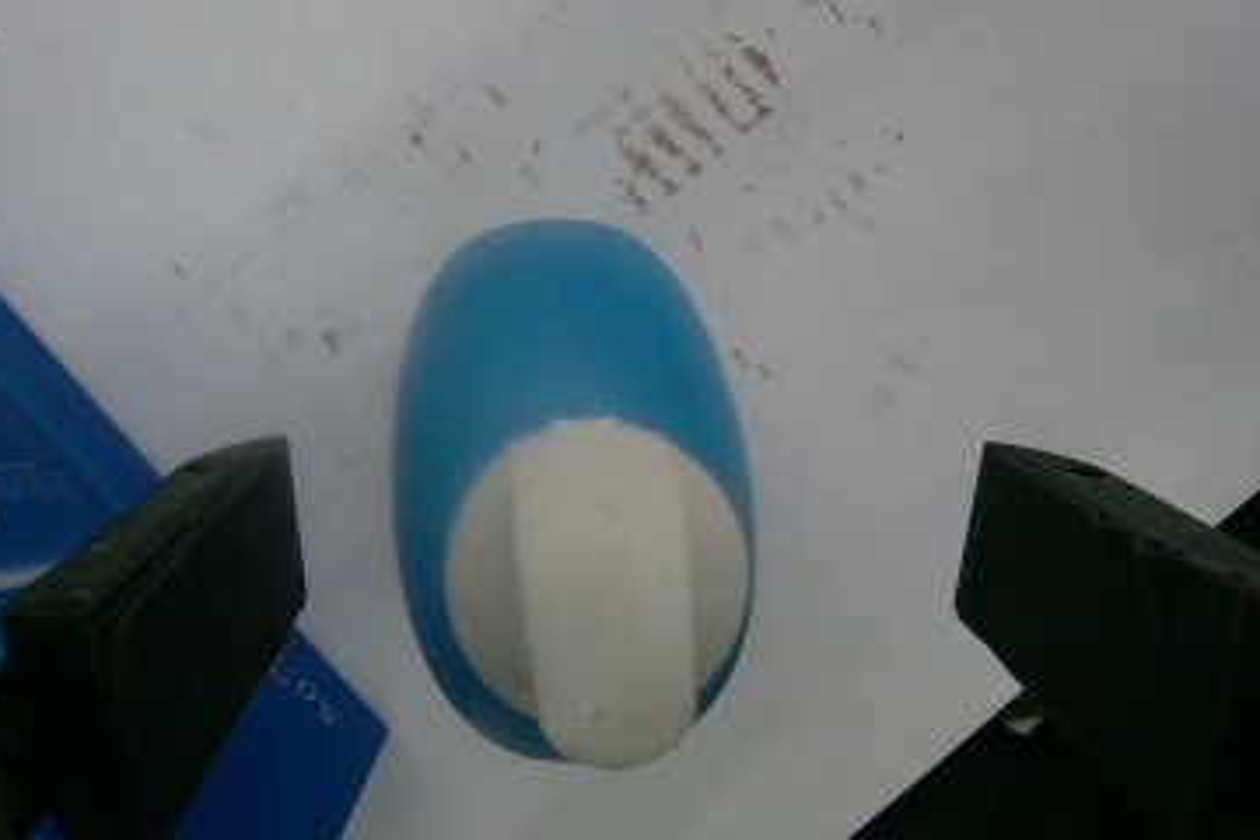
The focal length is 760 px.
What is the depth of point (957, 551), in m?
0.277
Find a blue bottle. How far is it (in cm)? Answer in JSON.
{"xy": [572, 470], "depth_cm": 7.9}
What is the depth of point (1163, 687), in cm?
6.8
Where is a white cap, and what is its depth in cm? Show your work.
Pixel: (596, 568)
Edge pixels: (497, 694), (706, 472)
Size in pixels = √((706 − 497)² + (694 − 472)²) = 305 px
Actual size ≈ 3.1 cm
Distance = focal length × actual size / size in pixels = 760 × 3.1 / 305 = 7.7 cm
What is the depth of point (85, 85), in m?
0.261
